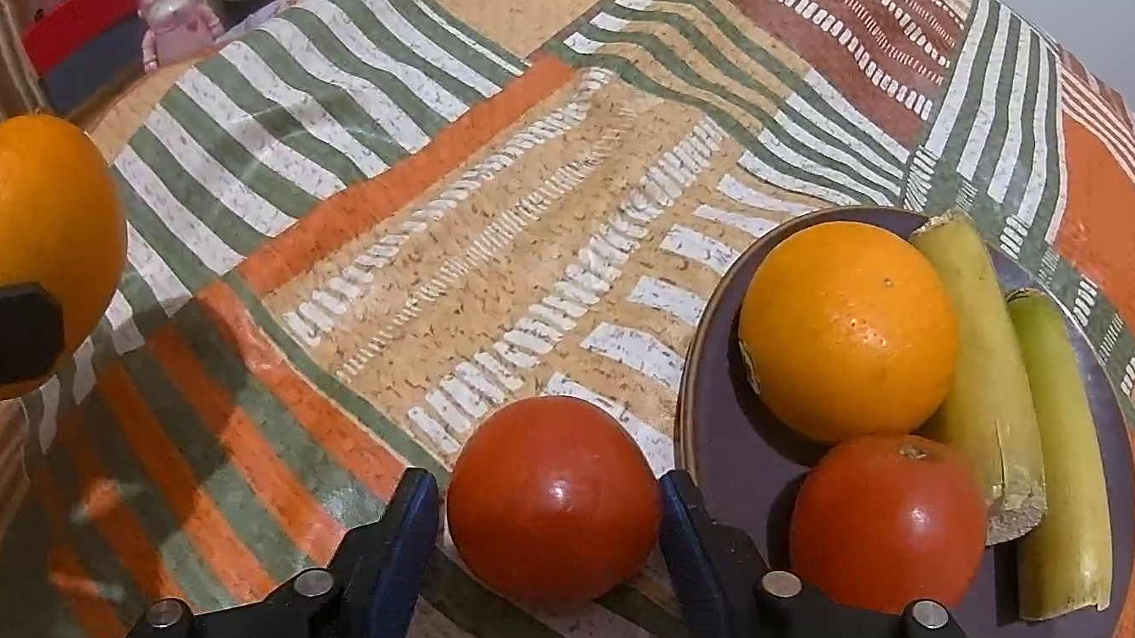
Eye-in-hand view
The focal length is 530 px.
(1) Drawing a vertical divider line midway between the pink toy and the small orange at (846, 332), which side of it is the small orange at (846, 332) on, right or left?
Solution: right
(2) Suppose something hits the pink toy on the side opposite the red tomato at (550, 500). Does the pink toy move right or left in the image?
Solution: right
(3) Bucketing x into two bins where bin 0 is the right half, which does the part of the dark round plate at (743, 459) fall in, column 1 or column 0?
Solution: column 0
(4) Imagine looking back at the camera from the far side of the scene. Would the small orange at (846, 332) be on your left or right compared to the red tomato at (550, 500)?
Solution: left
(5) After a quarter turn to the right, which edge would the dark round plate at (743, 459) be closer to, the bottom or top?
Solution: bottom
